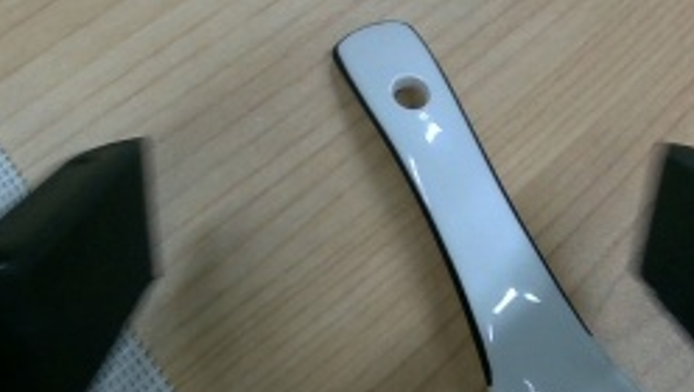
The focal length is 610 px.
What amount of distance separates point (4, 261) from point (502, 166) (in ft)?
0.293

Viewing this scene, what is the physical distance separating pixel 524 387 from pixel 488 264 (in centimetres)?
2.0

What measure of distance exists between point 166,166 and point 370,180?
4.0 centimetres

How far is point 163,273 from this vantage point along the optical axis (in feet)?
0.366

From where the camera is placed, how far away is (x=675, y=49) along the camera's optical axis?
12.9cm

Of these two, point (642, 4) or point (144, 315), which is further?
point (642, 4)

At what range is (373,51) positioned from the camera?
118 millimetres

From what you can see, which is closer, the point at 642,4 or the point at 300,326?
the point at 300,326

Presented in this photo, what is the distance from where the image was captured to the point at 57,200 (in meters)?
0.073

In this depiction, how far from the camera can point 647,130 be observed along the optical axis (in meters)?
0.124

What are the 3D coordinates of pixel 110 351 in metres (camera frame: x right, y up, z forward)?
(-0.031, -0.020, 0.080)

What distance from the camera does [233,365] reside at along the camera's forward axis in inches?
4.28

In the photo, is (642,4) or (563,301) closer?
(563,301)

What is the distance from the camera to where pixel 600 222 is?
0.391 feet

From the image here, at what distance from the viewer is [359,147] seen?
120 mm

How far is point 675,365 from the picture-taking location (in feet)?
0.372

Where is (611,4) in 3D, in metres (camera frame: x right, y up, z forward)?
(0.058, 0.042, 0.131)

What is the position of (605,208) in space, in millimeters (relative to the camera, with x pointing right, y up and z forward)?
(51, -2, 120)

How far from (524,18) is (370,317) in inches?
2.82

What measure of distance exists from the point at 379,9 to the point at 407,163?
4.0 centimetres
